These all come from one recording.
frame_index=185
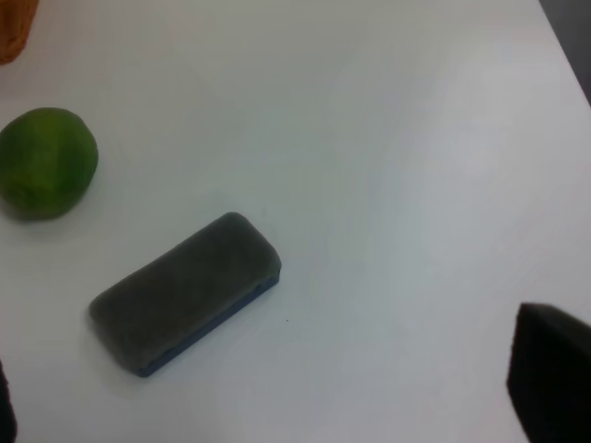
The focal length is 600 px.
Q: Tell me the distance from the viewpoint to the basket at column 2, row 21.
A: The basket at column 2, row 21 sits about 35 cm away.
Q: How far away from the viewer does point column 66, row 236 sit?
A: Depth: 33 cm.
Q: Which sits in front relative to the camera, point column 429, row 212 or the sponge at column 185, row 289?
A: The sponge at column 185, row 289, by the look of it.
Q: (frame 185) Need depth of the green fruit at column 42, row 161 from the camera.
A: It's 31 cm away.
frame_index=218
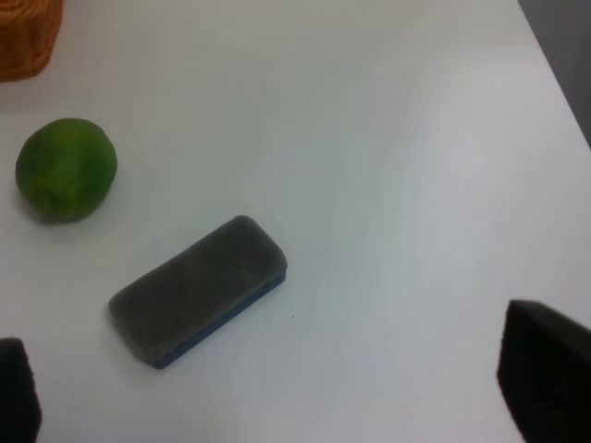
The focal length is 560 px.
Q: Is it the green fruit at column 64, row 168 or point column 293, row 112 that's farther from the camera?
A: The more distant is point column 293, row 112.
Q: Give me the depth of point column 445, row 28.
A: Depth: 45 cm.
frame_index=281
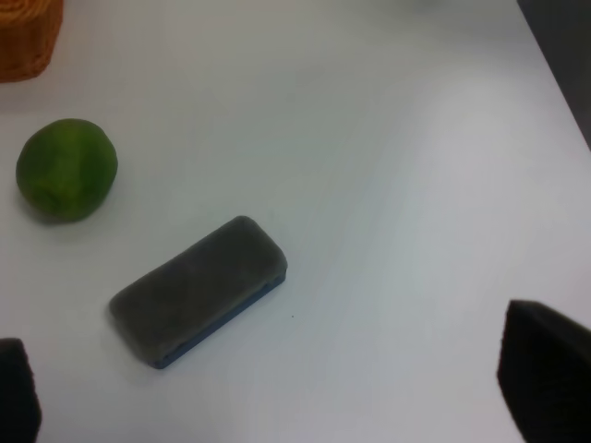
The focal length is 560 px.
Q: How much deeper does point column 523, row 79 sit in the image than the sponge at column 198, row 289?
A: Around 12 cm deeper.
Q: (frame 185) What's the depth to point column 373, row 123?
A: I'd say 39 cm.
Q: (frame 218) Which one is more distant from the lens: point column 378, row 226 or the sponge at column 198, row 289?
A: It would be point column 378, row 226.
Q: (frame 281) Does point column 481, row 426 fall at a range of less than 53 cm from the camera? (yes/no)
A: yes
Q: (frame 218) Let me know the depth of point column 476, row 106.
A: Close to 42 cm.
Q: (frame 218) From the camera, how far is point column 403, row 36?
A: Estimated at 44 cm.
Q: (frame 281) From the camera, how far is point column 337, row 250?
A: Depth: 35 cm.
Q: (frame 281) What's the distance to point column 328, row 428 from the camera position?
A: 30 cm, roughly.
